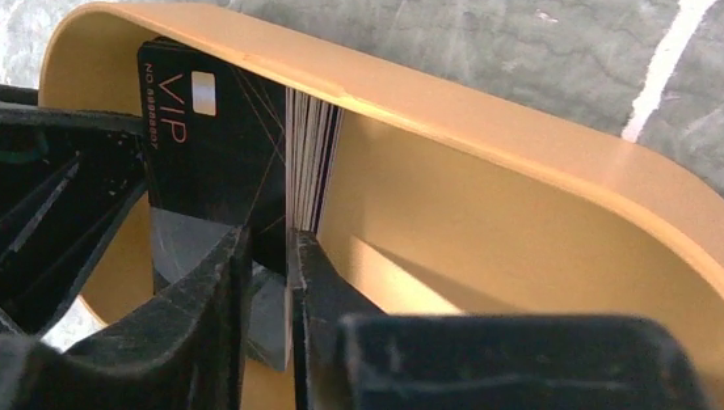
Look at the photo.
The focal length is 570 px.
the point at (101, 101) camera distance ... 16.6 cm
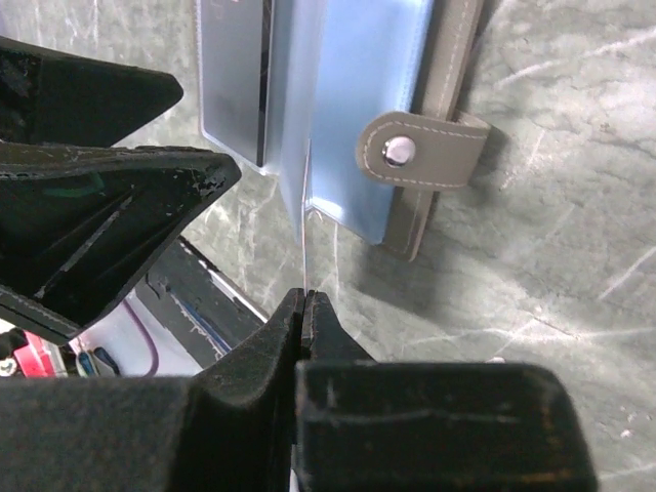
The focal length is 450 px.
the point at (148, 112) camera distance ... 21.4 cm
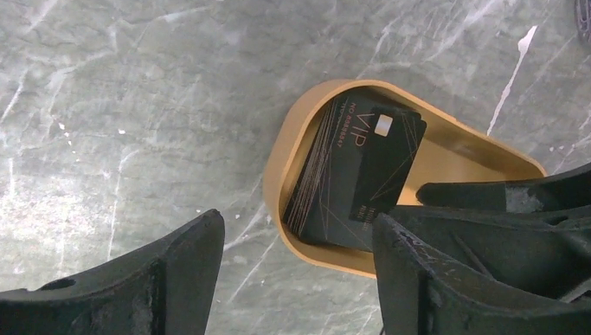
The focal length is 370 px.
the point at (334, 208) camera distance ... 21.4 cm
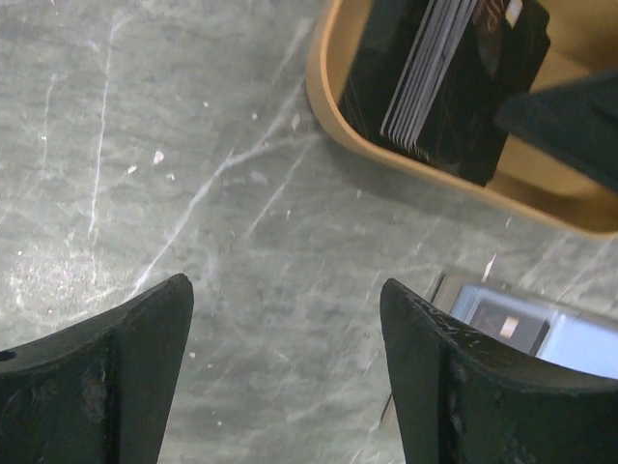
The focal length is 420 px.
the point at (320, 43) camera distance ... 15.8 cm
